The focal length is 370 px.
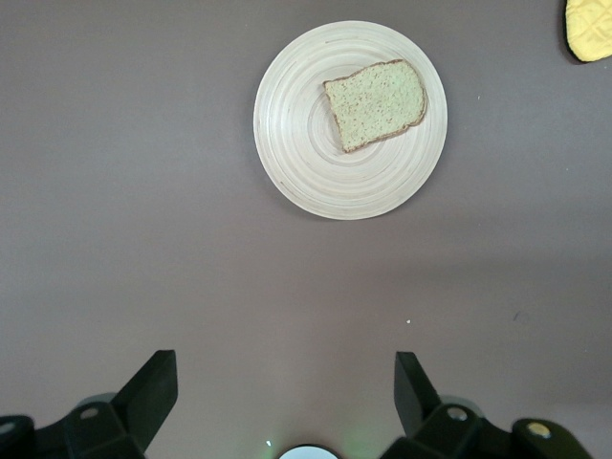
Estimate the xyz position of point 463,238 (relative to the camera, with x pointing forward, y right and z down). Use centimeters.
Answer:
(63.6, 26.5, 0.9)

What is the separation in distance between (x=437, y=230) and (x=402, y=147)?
0.515 feet

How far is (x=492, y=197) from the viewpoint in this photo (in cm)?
62.2

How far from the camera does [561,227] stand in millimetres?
621

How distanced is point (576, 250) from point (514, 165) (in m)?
0.181

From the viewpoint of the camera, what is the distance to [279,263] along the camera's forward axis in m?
0.662

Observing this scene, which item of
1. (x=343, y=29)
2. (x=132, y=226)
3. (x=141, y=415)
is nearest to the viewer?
(x=141, y=415)

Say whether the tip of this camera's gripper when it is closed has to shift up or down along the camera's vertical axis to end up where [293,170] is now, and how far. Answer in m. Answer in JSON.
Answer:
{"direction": "up", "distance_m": 0.166}

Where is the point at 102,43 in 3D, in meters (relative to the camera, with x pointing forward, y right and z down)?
(0.617, -0.347, -0.320)

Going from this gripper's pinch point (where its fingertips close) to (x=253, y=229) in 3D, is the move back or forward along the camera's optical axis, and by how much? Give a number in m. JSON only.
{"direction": "forward", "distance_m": 0.492}

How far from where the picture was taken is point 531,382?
0.668 m

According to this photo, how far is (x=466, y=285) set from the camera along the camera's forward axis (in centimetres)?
64.7

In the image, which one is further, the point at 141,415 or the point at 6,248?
the point at 6,248

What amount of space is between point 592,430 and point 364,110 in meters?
0.709

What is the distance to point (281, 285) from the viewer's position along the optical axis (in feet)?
2.192

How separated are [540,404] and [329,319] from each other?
1.375ft

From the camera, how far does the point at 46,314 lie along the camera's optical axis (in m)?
0.705

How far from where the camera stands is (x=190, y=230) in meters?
0.661

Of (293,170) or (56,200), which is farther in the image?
(56,200)

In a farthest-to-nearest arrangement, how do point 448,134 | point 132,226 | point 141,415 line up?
point 132,226, point 448,134, point 141,415

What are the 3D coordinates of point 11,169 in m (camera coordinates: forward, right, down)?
(0.662, -0.535, -0.115)

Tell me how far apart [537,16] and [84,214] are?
827 mm

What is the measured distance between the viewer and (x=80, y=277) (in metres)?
0.688

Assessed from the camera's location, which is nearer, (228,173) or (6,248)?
(228,173)

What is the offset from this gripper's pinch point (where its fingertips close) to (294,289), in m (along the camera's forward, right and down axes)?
(0.503, -0.017, 0.038)

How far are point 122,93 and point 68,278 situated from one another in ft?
1.169

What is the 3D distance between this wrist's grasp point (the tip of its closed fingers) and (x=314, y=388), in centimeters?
58.0
